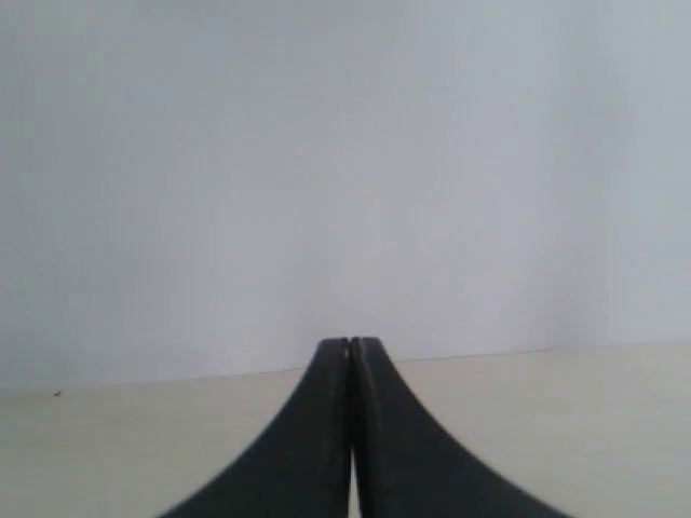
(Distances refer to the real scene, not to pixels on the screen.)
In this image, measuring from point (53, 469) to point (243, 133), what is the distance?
1.305 ft

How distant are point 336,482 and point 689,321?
2.847 ft

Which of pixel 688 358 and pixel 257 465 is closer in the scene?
pixel 257 465

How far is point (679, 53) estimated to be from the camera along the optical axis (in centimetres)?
66.5

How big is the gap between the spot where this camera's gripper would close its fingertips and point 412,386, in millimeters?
574

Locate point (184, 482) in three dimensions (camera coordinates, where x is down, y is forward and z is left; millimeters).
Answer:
(230, 497, 148)

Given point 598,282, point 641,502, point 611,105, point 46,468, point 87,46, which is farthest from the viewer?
point 598,282

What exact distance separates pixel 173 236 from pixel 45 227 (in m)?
0.142

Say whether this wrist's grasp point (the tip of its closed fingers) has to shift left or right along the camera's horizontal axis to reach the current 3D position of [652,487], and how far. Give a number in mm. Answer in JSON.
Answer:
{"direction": "right", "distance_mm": 271}

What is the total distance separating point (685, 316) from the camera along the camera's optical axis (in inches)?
30.24

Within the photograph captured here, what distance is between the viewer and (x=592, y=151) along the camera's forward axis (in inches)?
26.92

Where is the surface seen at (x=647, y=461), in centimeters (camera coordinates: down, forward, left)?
(21.5, 50.8, -28.8)

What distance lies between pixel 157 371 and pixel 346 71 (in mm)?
445

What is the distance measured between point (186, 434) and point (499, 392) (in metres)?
0.365

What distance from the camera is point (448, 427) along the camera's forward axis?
22.59 inches

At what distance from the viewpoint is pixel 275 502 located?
0.198 feet

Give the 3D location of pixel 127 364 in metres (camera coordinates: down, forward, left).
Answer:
(0.165, 0.681, 0.274)

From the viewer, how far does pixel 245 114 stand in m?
0.618

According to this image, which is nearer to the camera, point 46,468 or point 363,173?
point 46,468

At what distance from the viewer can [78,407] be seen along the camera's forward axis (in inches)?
25.18

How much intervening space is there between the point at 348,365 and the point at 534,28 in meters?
0.638

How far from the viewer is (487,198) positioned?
0.682 meters

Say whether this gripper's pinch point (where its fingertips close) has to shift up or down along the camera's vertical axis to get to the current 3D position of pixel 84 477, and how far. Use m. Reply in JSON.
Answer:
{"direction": "down", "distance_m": 0.198}

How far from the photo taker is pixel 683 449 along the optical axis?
1.724 ft

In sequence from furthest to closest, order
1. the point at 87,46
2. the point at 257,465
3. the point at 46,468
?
the point at 87,46
the point at 46,468
the point at 257,465

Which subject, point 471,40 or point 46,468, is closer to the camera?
point 46,468

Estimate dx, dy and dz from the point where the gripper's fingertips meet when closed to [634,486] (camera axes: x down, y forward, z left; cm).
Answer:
(19.1, 35.5, -25.6)
